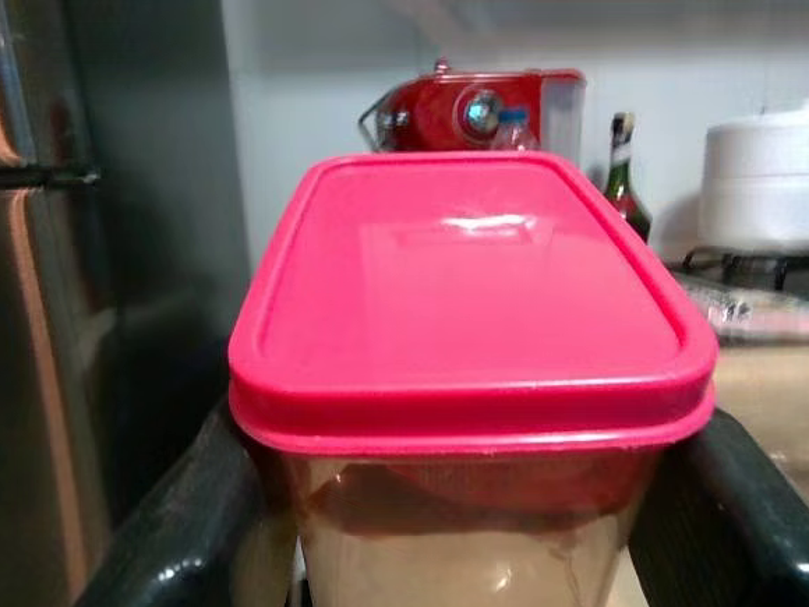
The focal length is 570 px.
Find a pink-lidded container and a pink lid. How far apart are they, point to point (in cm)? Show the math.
Pink-lidded container: pixel (470, 363), depth ≈ 6.5 cm
Pink lid: pixel (445, 303), depth ≈ 7.9 cm
Offset in the image plane ≈ 0.8 cm
Depth offset = 7.9 - 6.5 = 1.4 cm
Straight-line distance = √(offset in the image plane² + depth offset²) = √(0.8² + 1.4²) = 1.6 cm
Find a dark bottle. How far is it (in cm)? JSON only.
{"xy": [617, 191], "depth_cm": 82.1}
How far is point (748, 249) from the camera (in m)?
0.72
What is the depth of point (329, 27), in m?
0.83
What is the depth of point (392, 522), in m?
0.08
